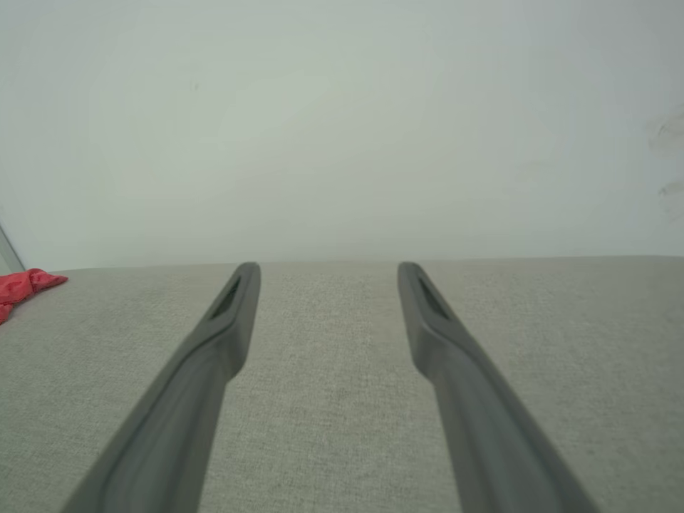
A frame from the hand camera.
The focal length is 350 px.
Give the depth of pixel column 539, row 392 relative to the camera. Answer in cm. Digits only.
24.5
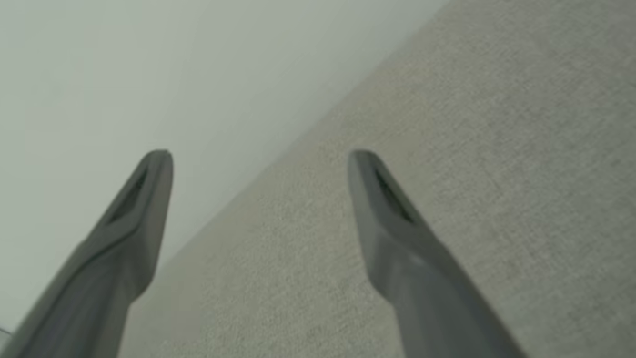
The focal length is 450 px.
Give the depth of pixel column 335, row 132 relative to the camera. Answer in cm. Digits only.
41.6
